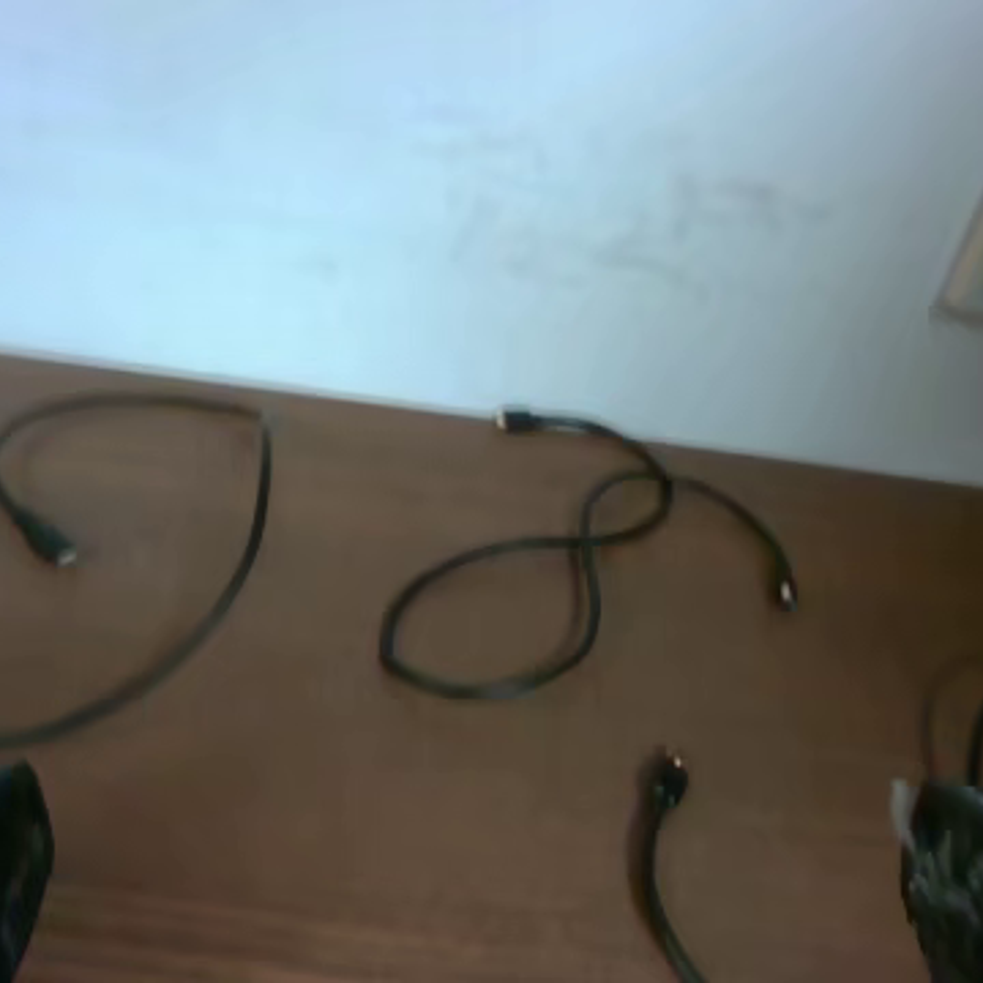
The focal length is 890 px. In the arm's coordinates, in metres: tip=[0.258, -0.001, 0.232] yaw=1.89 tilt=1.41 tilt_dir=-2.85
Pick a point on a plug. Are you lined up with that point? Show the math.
Plug: pixel (664, 779)
Spot straight below the gripper: below the picture
Error right in the picture: about 0.115 m
Error up in the picture: about 0.198 m
Picture right, in the arm's axes = (cos(yaw), sin(yaw)) = (cos(1.89), sin(1.89)) = (-0.314, 0.949)
Picture up, in the arm's axes = (-sin(yaw), cos(yaw)) = (-0.949, -0.314)
Move = error right * picture right + error up * picture up = 0.115 * (-0.314, 0.949) + 0.198 * (-0.949, -0.314) = (-0.224, 0.047) m
Target = tip + move = (0.258, -0.001) + (-0.224, 0.047) = (0.034, 0.046) m
Length of the move = sqrt((-0.224)^2 + 0.047^2) = 0.229 m
Lined up (within 0.02 m)? 0.229 >= 0.02, so no
